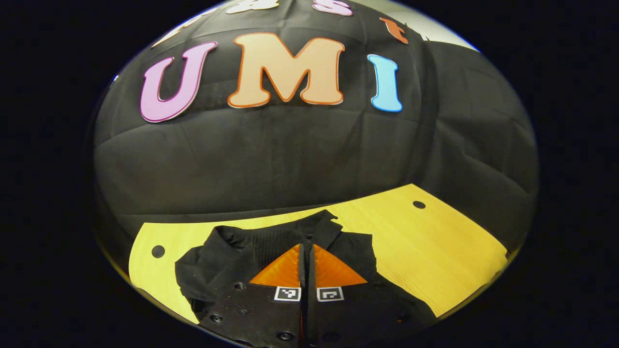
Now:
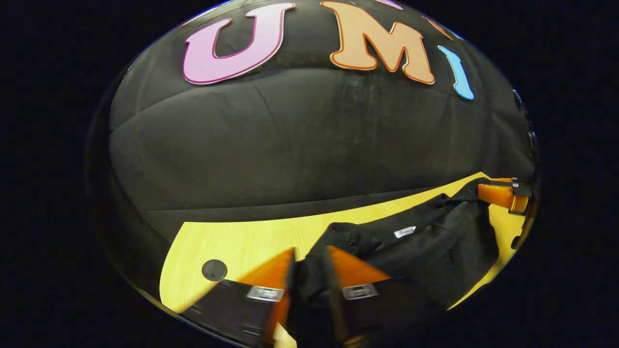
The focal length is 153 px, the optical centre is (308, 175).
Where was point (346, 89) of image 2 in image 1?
[243, 125]
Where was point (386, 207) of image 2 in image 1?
[277, 218]
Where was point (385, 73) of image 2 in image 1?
[280, 103]
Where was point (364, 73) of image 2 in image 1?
[260, 108]
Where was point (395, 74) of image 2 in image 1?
[291, 102]
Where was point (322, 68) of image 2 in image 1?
[227, 108]
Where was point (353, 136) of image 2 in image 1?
[251, 162]
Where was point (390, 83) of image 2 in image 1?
[287, 112]
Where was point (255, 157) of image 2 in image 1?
[184, 178]
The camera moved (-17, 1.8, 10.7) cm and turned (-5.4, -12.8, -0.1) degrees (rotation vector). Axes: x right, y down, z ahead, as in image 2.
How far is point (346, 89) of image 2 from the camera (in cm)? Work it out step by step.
In image 1: (243, 125)
Lens distortion: too large to triangulate
Depth by eye ≈ 26.9 cm
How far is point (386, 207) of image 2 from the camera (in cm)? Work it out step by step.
In image 1: (277, 218)
Lens distortion: too large to triangulate
Depth by eye ≈ 32.4 cm
